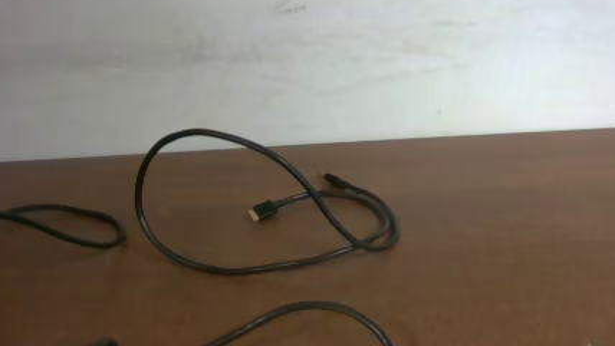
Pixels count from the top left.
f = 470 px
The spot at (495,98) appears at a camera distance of 59.1 cm.
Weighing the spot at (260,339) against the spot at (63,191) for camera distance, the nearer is the spot at (260,339).
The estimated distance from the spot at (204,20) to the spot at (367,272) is 36.2 cm.
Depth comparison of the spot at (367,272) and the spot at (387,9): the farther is the spot at (387,9).
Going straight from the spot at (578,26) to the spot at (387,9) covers 23.6 cm.
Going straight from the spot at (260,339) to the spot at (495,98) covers 43.8 cm.
